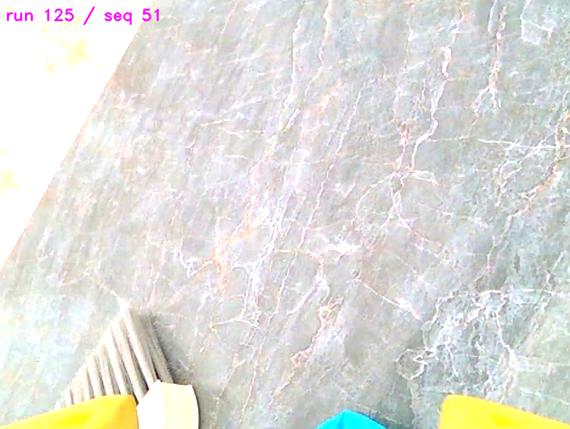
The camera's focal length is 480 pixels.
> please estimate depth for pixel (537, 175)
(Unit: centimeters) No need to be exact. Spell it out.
Seventeen centimetres
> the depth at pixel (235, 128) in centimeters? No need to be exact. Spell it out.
Twenty-nine centimetres
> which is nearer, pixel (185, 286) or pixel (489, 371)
Pixel (489, 371)
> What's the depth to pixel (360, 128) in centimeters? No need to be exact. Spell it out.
Twenty-three centimetres
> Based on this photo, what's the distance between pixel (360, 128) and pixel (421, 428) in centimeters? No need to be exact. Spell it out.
Thirteen centimetres
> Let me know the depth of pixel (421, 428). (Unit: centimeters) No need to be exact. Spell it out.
Sixteen centimetres
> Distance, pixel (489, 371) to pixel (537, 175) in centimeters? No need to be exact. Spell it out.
Seven centimetres
